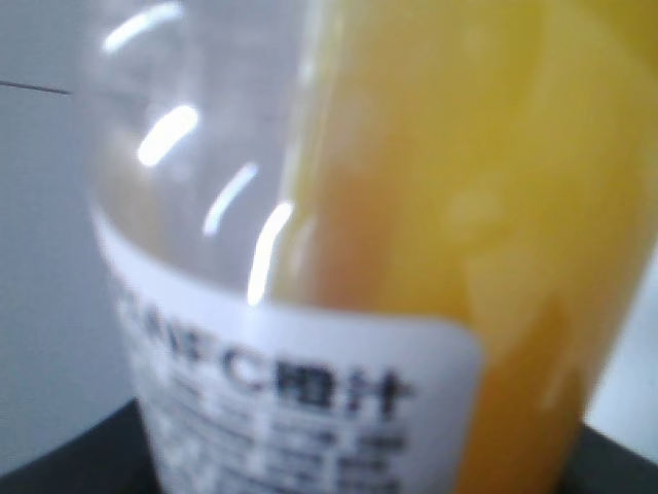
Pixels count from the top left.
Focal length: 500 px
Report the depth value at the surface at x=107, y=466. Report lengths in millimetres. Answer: Looks like 66 millimetres.
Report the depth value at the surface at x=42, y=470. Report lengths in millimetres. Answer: Looks like 65 millimetres.
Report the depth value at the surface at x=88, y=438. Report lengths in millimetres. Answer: Looks like 74 millimetres.
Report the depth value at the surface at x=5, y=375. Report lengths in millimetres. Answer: Looks like 389 millimetres.
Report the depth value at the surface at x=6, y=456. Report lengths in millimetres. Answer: Looks like 380 millimetres.
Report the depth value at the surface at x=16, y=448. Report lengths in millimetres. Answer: Looks like 380 millimetres.
